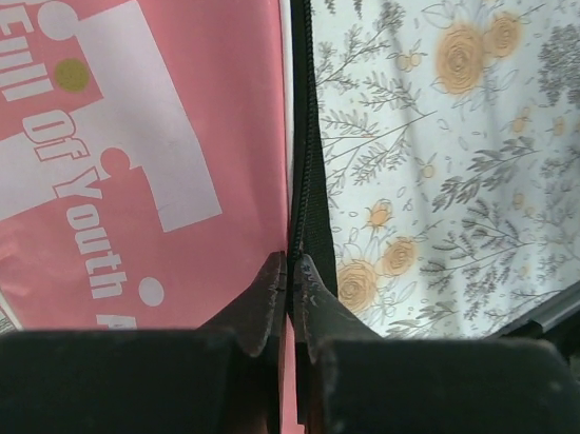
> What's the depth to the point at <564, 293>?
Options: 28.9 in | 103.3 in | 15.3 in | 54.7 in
15.3 in
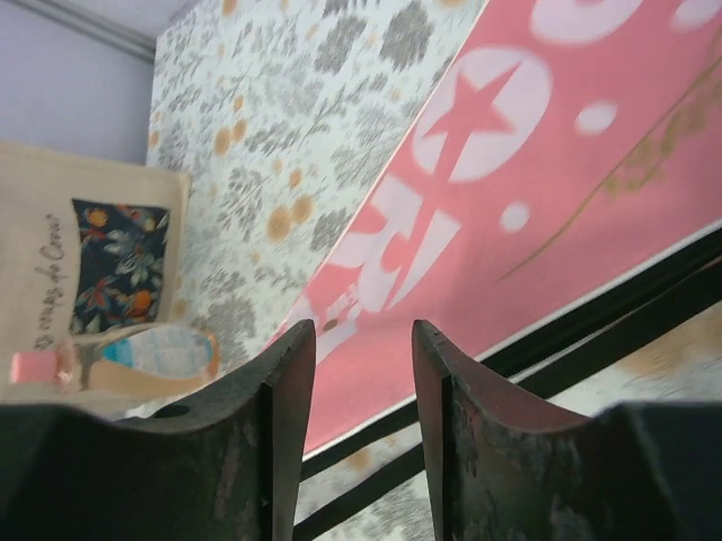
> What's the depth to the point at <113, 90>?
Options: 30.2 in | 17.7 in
30.2 in
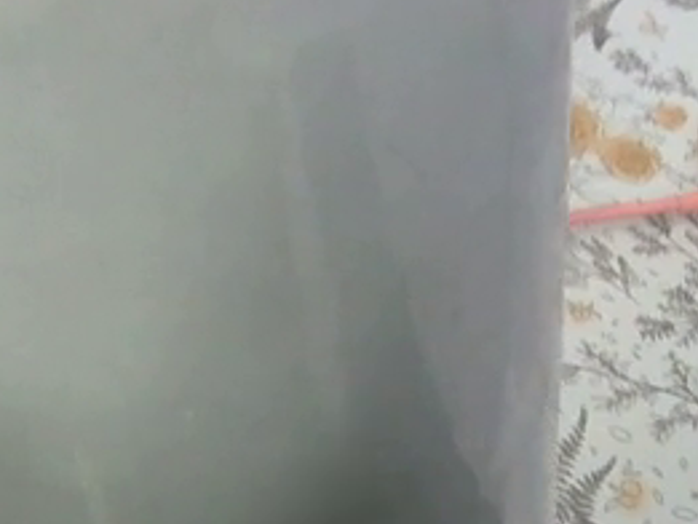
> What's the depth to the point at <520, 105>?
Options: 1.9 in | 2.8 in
2.8 in
